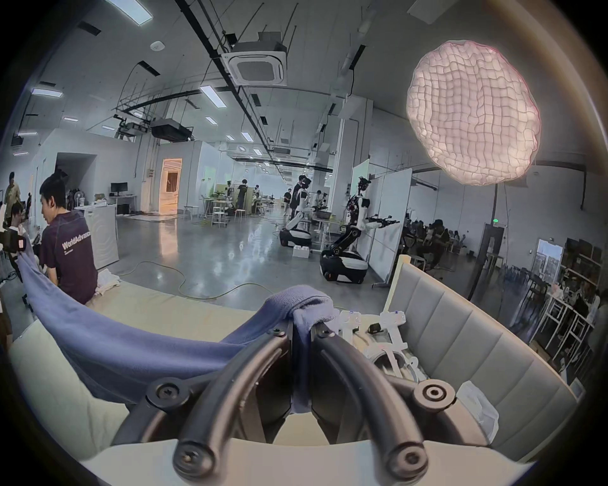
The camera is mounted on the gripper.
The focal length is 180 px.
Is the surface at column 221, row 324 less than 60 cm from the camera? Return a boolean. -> False
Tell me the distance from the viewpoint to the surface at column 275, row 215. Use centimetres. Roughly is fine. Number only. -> 674
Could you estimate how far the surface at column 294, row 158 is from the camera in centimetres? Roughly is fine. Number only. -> 699
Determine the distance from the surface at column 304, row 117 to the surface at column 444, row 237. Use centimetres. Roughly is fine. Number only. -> 630
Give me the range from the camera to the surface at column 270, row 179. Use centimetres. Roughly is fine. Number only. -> 680
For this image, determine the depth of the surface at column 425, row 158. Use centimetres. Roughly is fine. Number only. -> 586
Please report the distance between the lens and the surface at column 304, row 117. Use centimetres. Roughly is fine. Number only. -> 589
